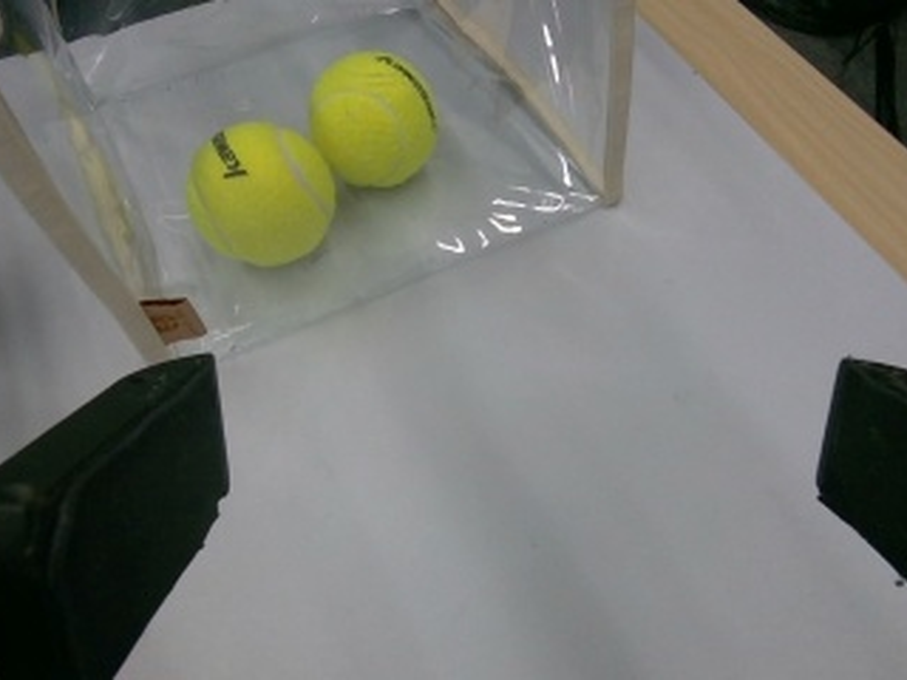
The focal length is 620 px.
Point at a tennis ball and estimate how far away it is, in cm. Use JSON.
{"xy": [259, 182], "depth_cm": 26.3}
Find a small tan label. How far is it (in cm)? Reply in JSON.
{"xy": [171, 315], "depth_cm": 24.7}
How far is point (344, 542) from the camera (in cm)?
25.2
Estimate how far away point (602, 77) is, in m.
0.285
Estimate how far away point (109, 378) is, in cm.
28.5
